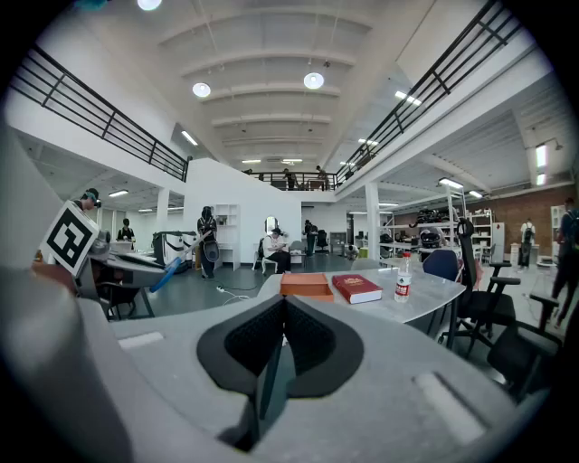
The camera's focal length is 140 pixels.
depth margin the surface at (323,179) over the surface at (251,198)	1.73 m
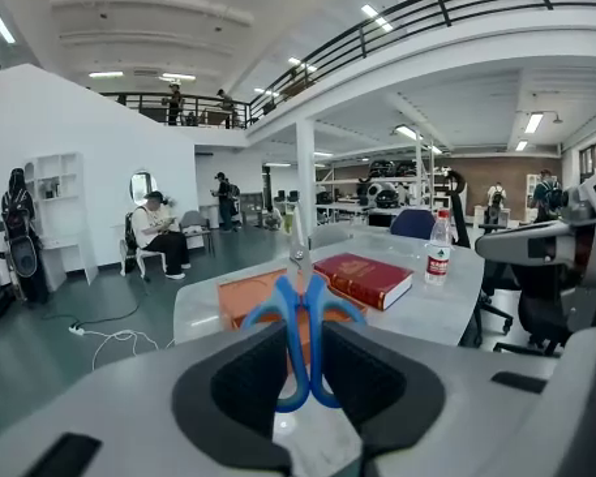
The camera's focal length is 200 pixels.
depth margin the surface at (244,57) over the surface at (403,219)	2.33 m
